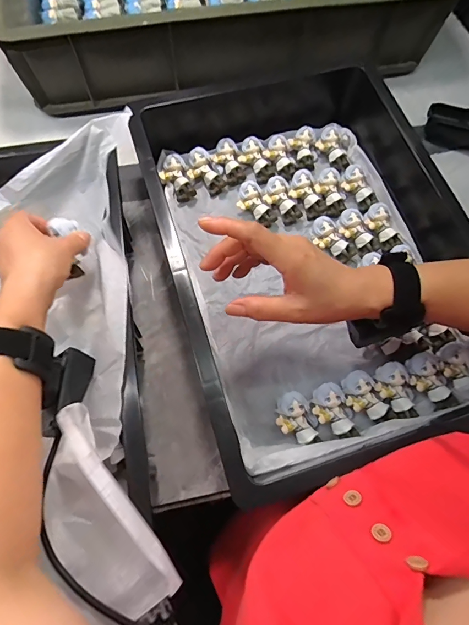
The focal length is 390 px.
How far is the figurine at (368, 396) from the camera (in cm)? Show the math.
Endpoints: (349, 373), (380, 422)
Real span ~ 6.1 cm
Apparent span = sqrt((380 - 349)**2 + (422 - 373)**2) = 58 px
Depth = focal length * real span / apparent span = 390 * 6.1 / 58 = 41.0 cm
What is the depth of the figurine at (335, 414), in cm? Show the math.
Endpoints: (323, 383), (345, 438)
Real span ~ 6.2 cm
Apparent span = sqrt((345 - 323)**2 + (438 - 383)**2) = 59 px
Depth = focal length * real span / apparent span = 390 * 6.2 / 59 = 41.0 cm
